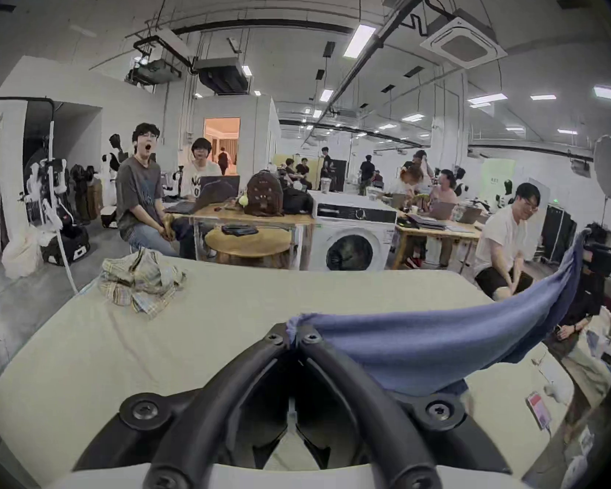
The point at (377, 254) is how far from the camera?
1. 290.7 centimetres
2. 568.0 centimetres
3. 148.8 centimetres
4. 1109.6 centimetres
3. 148.8 centimetres
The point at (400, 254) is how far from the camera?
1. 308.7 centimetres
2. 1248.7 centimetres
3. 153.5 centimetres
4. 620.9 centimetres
3. 153.5 centimetres
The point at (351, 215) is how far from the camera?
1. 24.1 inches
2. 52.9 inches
2. 52.9 inches
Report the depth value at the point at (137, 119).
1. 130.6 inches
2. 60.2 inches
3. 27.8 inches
1. 130.6 inches
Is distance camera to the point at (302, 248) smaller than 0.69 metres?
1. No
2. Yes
1. No
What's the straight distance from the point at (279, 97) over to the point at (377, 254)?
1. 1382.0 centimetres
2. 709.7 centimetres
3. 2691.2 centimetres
2. 709.7 centimetres
